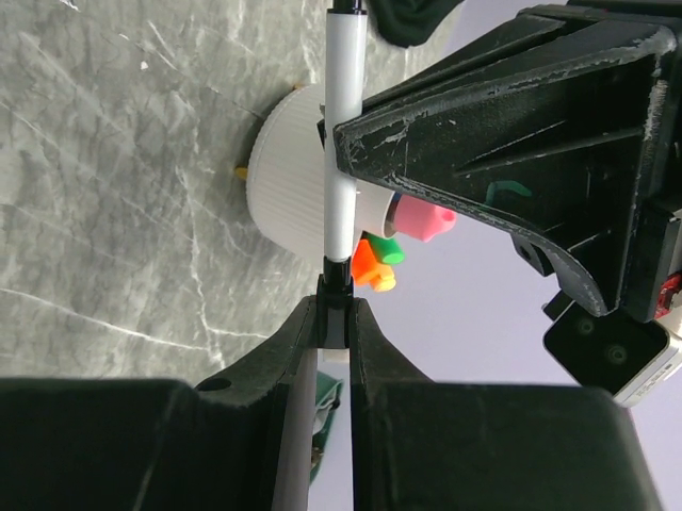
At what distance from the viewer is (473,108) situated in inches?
4.33

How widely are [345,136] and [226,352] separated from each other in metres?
0.375

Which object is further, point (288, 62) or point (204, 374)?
point (204, 374)

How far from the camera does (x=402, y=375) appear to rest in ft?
0.261

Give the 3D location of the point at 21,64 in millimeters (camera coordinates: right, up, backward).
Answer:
(-144, 83, -183)

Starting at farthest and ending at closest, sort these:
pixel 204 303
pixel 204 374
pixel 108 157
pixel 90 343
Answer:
1. pixel 204 374
2. pixel 204 303
3. pixel 90 343
4. pixel 108 157

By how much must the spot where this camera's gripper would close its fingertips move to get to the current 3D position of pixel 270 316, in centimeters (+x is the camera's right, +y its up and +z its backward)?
(-8.6, -5.5, -33.8)

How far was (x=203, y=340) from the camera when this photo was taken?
389 millimetres

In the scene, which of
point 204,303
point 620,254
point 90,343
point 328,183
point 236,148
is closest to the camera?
point 328,183

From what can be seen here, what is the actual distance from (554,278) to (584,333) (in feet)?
1.343

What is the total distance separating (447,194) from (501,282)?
50.3 cm

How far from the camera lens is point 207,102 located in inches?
11.05

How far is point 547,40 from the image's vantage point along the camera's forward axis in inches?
4.74

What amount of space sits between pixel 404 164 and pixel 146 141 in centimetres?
20.0

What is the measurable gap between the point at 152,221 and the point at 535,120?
0.248 m

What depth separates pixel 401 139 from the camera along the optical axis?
11.0cm

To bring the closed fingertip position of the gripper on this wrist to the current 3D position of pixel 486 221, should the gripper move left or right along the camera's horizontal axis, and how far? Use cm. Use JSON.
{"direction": "right", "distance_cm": 4.8}

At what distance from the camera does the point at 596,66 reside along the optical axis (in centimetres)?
10.0

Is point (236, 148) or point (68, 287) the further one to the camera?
point (236, 148)

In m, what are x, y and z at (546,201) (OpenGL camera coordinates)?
(0.064, 0.017, -0.135)

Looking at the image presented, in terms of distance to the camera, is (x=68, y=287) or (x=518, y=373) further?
(x=518, y=373)

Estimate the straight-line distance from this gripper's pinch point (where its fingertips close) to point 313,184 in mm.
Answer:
159

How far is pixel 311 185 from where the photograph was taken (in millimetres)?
294

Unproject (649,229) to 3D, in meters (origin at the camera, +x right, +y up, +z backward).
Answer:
(0.093, 0.007, -0.129)

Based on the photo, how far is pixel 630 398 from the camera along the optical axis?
0.586 feet

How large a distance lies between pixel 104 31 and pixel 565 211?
22.7cm

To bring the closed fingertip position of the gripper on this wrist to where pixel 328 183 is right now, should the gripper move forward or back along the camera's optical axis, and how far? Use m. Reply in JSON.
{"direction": "back", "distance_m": 0.031}
